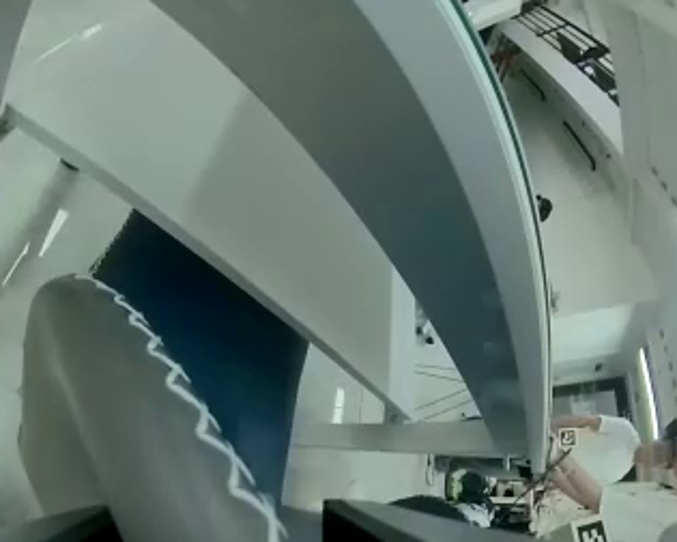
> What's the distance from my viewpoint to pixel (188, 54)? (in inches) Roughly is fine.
13 in
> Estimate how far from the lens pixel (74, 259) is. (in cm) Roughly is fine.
60 cm
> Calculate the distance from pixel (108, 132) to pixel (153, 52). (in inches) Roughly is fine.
5 in
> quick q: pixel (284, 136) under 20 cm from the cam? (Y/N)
N
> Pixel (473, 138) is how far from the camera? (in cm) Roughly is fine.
11 cm
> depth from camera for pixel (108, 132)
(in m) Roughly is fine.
0.20 m
